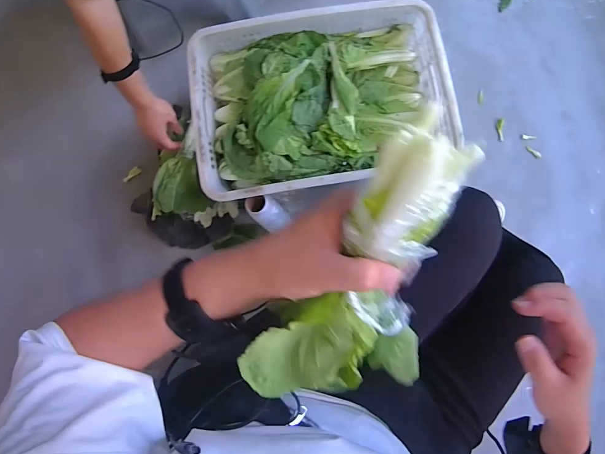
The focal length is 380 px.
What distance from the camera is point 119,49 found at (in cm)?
51.8

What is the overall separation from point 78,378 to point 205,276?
14.4 cm

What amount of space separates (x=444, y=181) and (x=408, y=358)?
0.550 feet

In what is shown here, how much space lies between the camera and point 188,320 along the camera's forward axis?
29.9 centimetres

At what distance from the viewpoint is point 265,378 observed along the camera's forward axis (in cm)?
30.7

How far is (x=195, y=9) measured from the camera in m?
0.829

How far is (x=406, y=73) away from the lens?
0.805 meters

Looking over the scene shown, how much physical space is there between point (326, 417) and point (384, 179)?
1.003 feet

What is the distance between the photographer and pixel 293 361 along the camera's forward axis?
12.35 inches

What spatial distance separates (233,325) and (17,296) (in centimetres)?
126.5

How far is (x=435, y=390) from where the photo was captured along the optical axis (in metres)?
0.475

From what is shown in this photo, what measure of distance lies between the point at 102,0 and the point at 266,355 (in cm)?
51.9

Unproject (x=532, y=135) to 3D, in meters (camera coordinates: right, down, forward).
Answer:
(0.707, -0.256, 0.988)

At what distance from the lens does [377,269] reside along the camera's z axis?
24.9 centimetres

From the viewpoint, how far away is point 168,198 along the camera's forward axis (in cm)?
76.2

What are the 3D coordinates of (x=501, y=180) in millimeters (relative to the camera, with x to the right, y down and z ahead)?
(570, -116, 983)

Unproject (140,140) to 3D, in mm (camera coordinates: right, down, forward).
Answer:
(-476, -239, 1023)
